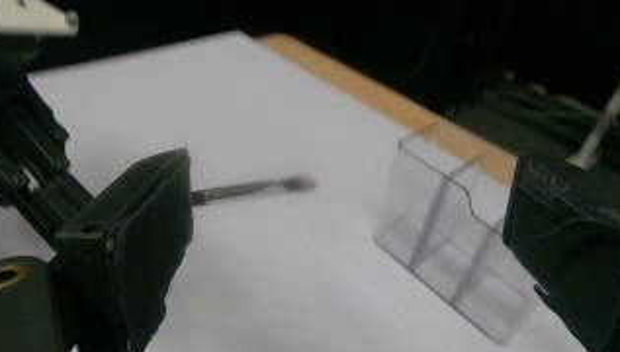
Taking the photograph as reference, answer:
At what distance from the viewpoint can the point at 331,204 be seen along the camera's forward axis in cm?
40.2

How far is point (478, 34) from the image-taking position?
5.664 ft

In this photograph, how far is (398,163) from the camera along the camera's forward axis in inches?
12.41

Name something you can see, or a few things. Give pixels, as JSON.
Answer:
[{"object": "brush", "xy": [255, 188]}, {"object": "clear box", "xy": [450, 223]}]

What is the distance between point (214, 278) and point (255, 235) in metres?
0.053

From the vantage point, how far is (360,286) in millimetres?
335

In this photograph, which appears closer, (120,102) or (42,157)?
(42,157)

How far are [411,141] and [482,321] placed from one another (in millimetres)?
139

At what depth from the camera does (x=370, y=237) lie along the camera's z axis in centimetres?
37.6

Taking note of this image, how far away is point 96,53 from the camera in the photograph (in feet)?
3.403

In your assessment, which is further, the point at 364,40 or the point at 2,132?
the point at 364,40

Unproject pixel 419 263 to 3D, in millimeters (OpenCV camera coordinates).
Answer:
(86, 68, 336)

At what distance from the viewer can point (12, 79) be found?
0.235m

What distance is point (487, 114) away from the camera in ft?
6.103

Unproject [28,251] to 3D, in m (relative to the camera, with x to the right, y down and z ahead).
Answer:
(-0.214, 0.057, 0.322)

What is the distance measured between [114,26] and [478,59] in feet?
4.623

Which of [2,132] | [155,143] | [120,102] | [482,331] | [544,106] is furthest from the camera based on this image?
[544,106]

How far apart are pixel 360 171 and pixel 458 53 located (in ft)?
4.750
